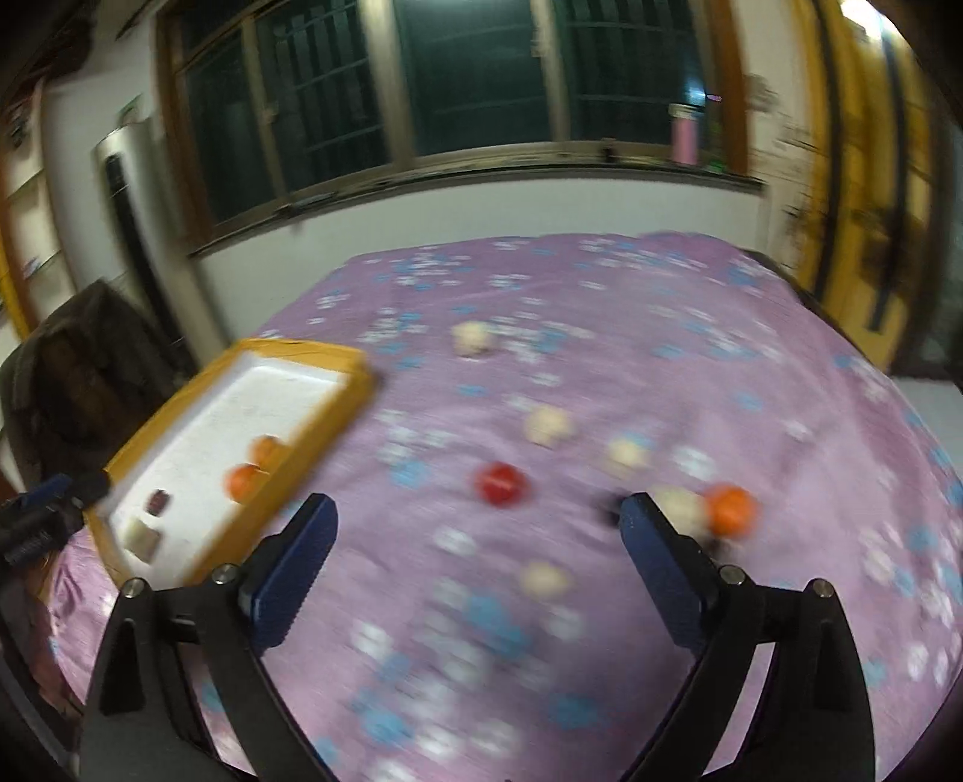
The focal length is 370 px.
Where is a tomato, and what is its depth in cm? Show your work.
Position in the image: (503, 484)
Opposite edges: (484, 468), (517, 500)
Size in the image = √((517 - 484)² + (500 - 468)²) = 46 px
Actual size ≈ 2.9 cm
Distance = focal length × actual size / size in the image = 370 × 2.9 / 46 = 23.3 cm
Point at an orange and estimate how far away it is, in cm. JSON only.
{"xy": [733, 509], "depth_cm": 17.1}
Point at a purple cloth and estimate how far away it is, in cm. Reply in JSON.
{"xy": [463, 639], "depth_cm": 16.7}
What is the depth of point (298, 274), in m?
1.497
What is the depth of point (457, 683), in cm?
14.7
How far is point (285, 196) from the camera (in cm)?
134.9
